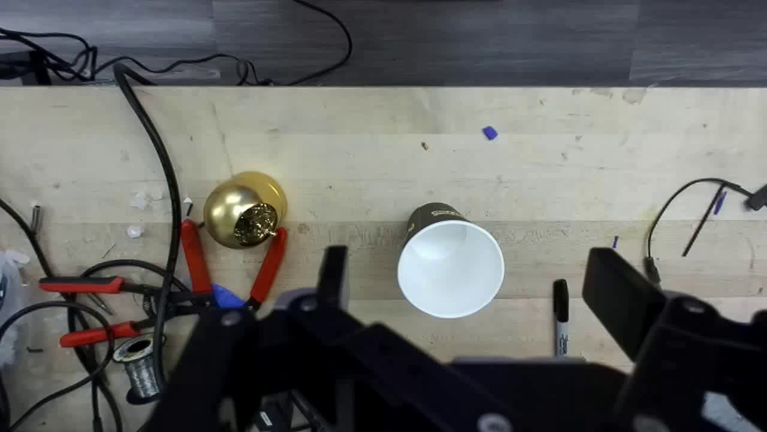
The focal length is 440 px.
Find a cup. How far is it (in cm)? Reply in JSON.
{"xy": [451, 257], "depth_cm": 46.2}
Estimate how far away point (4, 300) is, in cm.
46.5
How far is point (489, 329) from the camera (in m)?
0.507
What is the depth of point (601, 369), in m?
0.096
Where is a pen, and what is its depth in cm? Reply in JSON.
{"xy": [560, 284], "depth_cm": 48.4}
